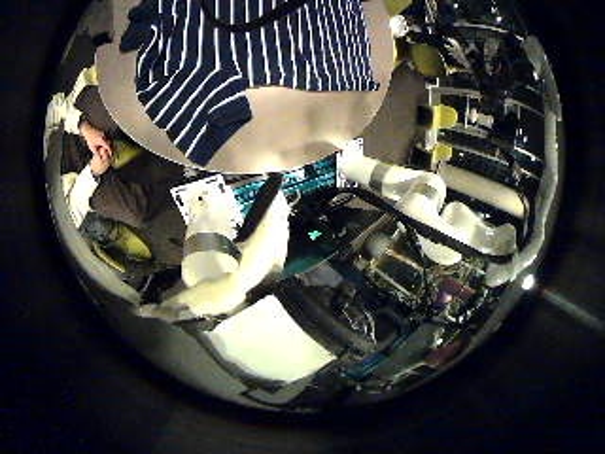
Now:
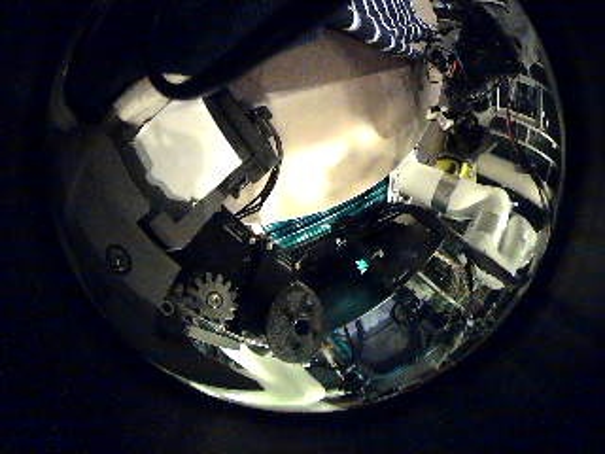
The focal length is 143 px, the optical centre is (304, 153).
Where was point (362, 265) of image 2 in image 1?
[314, 234]
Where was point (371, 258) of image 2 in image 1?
[317, 221]
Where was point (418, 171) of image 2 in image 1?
[359, 159]
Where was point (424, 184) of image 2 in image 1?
[362, 168]
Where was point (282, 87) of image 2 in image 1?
[256, 87]
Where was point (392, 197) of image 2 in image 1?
[340, 183]
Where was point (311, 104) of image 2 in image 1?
[271, 98]
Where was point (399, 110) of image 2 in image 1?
[336, 109]
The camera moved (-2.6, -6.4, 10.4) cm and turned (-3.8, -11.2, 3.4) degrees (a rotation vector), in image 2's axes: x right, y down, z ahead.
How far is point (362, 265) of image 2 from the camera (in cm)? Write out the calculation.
Same point in image 1: (314, 234)
Lens distortion: too large to triangulate
Depth by eye ≈ 26.9 cm
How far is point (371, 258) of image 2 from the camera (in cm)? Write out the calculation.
Same point in image 1: (317, 221)
Lens distortion: too large to triangulate
Depth by eye ≈ 22.3 cm
